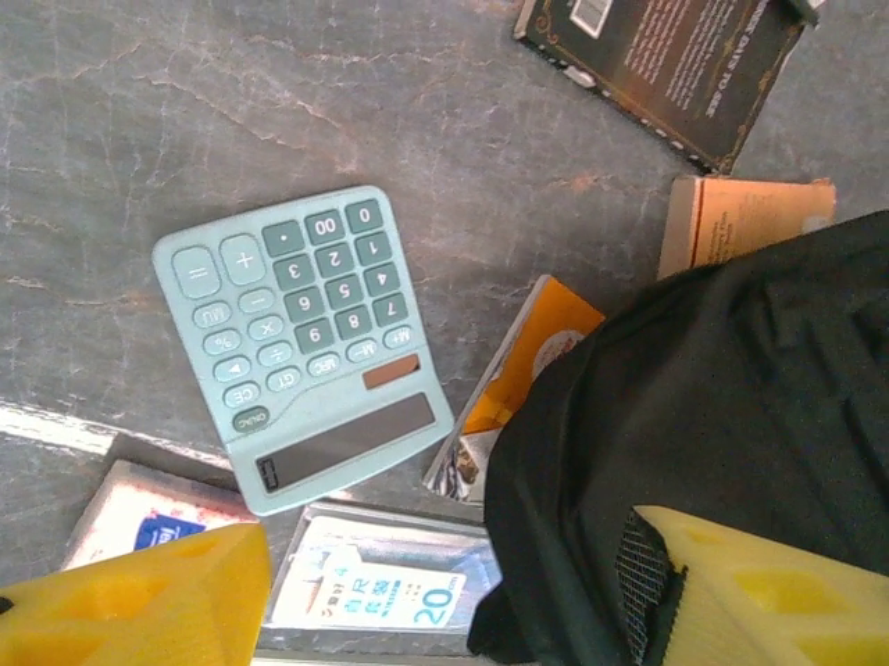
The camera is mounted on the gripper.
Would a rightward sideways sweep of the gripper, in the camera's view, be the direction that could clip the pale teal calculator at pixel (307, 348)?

no

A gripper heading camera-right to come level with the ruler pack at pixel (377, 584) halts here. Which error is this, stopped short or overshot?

overshot

